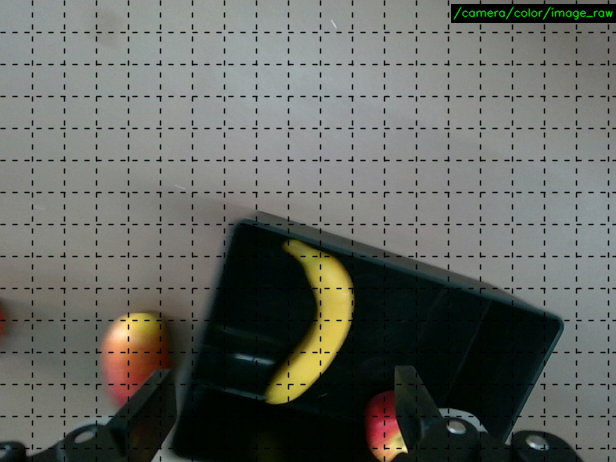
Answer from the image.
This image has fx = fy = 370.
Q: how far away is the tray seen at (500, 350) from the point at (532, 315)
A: 58 mm
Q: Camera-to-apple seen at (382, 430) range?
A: 412 mm
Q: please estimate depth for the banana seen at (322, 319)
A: 400 mm
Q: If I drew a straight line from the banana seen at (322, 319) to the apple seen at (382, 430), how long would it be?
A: 145 mm
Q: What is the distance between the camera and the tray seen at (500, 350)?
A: 408 mm
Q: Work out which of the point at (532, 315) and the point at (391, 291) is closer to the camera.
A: the point at (532, 315)
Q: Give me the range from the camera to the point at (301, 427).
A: 434 mm
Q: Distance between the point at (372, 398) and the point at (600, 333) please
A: 306 mm
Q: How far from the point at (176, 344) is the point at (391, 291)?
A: 258 mm
